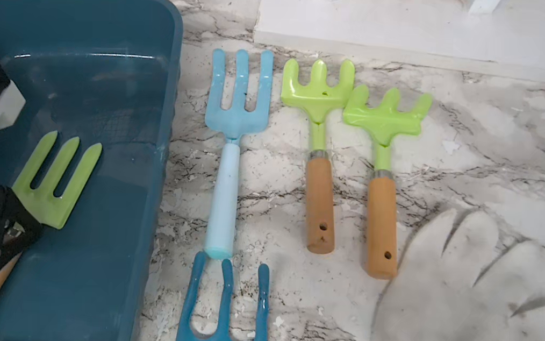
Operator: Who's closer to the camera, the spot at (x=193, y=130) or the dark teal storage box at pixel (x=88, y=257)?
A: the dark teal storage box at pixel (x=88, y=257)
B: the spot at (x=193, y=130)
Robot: A: the dark teal storage box at pixel (x=88, y=257)
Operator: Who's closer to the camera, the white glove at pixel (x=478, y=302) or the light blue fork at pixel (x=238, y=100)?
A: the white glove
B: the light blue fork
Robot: A: the white glove
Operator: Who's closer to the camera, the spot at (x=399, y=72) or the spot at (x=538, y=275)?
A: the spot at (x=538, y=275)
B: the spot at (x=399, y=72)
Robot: A: the spot at (x=538, y=275)
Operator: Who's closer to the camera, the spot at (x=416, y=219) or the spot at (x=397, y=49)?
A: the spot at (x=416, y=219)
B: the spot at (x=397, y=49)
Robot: A: the spot at (x=416, y=219)
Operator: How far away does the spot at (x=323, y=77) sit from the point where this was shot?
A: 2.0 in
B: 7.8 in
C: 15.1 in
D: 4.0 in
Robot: C: 15.1 in
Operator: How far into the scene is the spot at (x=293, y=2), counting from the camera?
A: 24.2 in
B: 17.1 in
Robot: B: 17.1 in
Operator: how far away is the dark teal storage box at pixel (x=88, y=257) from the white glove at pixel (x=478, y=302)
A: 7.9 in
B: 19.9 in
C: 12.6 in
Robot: C: 12.6 in
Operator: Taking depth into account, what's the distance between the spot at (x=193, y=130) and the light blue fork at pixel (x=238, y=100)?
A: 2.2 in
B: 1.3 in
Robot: A: 2.2 in
